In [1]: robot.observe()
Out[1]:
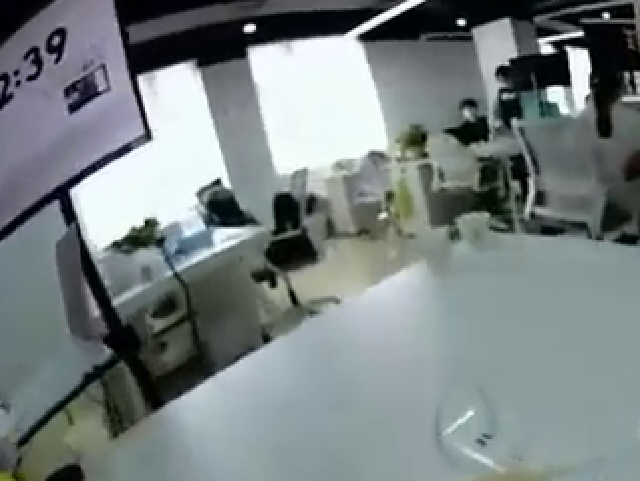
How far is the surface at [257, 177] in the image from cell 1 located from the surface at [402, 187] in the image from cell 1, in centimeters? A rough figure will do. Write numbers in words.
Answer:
One hundred ninety-one centimetres.
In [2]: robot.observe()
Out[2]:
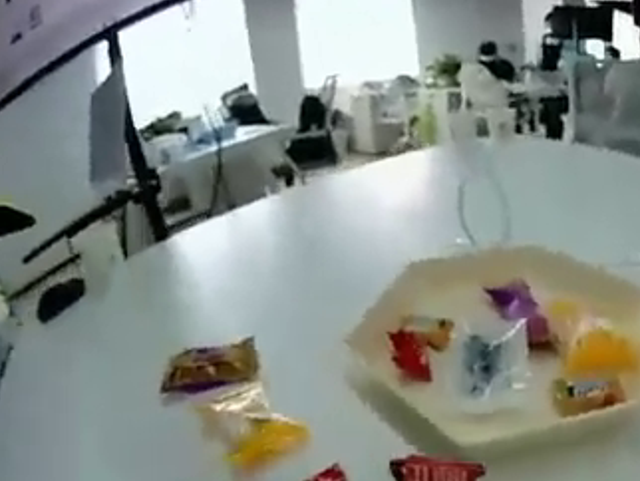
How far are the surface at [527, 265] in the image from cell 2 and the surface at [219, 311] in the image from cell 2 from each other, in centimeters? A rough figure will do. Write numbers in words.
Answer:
Thirty centimetres.
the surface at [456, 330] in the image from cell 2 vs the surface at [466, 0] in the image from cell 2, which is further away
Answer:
The surface at [466, 0] in the image from cell 2.
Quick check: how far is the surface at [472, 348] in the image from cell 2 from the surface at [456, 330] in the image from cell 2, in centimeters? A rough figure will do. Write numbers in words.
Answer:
Four centimetres.
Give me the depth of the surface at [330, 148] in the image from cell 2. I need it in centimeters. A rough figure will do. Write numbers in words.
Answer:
Two hundred forty-five centimetres.
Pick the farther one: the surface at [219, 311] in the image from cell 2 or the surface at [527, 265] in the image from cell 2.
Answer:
The surface at [219, 311] in the image from cell 2.
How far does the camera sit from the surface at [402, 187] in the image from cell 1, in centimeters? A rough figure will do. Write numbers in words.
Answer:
Four hundred twelve centimetres.
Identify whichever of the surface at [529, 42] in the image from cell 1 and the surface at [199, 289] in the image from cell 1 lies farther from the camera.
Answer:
The surface at [529, 42] in the image from cell 1.
